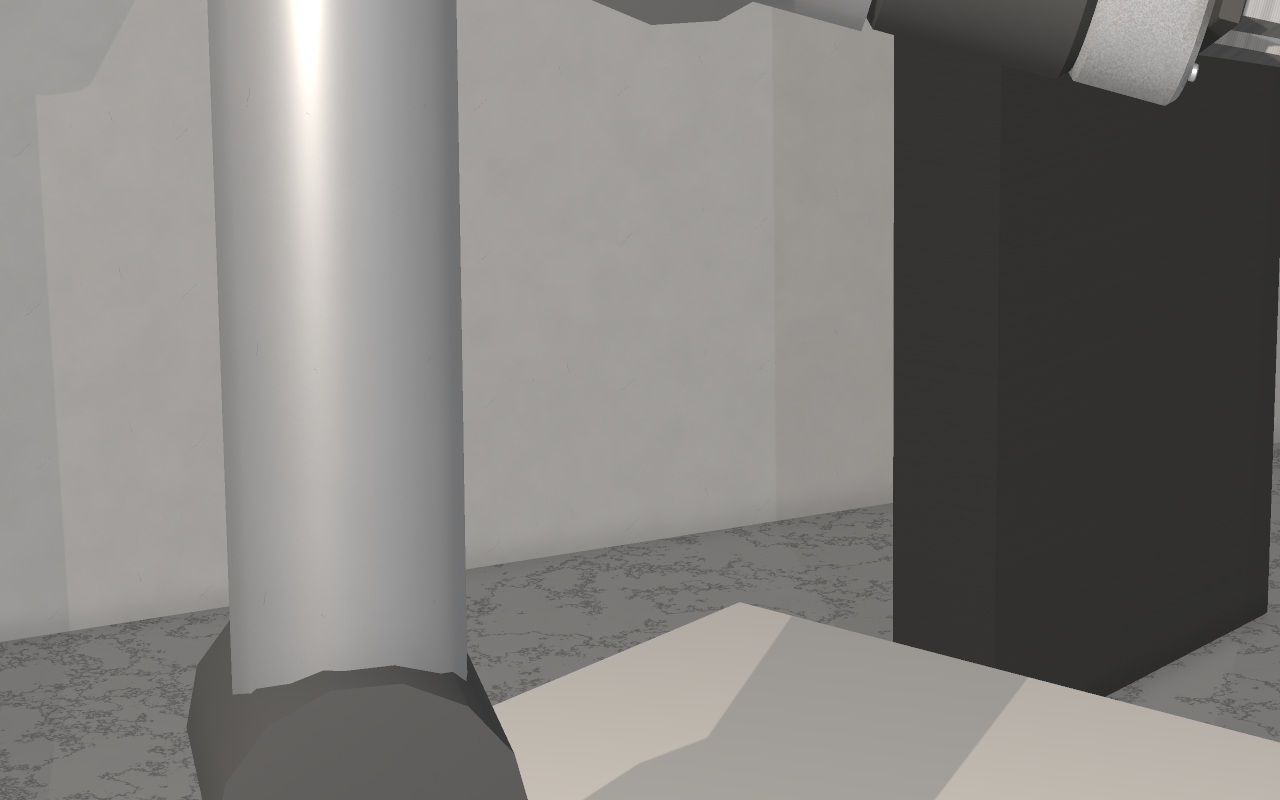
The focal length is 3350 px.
Compared to the point at 322,243, how much farther from the lens is the point at 1197,383?

10.1 feet

Estimate how far from the lens the point at 455,77 is.

2.8 feet

Seen from the camera, which is farther off, the point at 561,370 or the point at 427,73?

the point at 561,370

From this vantage point, how far off is the point at 98,546?

13.6 feet

